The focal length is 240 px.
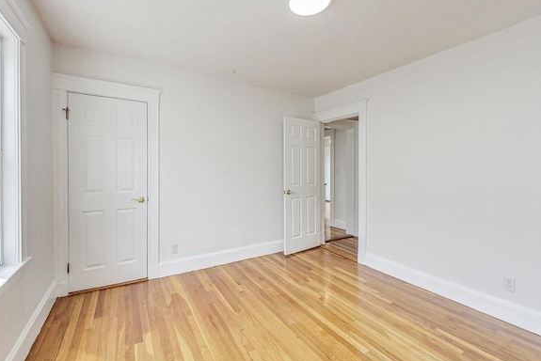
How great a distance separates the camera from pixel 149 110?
2.65 m

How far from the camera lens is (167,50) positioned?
7.78 feet

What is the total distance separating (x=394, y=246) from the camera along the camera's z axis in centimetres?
296

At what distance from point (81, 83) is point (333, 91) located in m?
3.18

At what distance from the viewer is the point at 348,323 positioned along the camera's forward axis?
201 cm

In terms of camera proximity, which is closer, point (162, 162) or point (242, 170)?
point (162, 162)

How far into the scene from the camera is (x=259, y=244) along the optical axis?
354 cm

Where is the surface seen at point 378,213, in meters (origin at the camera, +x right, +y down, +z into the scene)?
(1.36, 0.42, 3.13)

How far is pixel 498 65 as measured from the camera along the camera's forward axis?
2161 millimetres

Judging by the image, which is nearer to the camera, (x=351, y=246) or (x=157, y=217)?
(x=157, y=217)

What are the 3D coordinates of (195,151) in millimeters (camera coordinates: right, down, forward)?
(-946, -360, 2969)

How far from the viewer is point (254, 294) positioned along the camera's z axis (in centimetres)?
245

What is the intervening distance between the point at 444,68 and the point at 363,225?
6.44 ft

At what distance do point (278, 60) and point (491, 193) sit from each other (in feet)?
7.81

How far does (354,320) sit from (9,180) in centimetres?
265

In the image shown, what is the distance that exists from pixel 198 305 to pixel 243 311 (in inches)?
17.0

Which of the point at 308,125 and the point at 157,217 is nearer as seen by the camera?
the point at 157,217

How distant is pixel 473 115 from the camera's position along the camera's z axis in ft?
7.59

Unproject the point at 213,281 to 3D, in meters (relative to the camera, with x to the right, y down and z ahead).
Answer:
(-0.65, 1.13, 2.71)

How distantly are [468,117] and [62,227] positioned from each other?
4.00 m

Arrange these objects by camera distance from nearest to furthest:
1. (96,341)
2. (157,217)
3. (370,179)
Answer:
1. (96,341)
2. (157,217)
3. (370,179)

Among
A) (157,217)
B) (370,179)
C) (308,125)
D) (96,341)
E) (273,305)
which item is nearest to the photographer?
(96,341)

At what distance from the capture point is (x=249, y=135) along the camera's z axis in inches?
135
